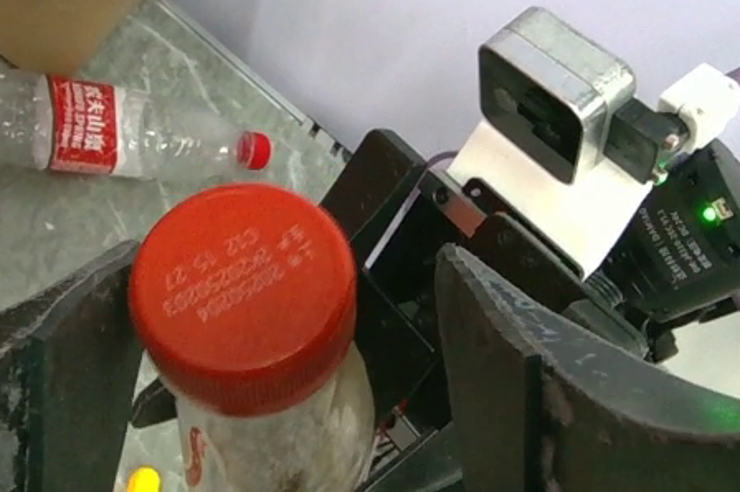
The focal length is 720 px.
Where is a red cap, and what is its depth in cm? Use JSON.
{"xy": [243, 283], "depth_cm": 12.1}
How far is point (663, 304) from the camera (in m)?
0.270
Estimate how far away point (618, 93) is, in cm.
20.1
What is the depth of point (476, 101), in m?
0.700
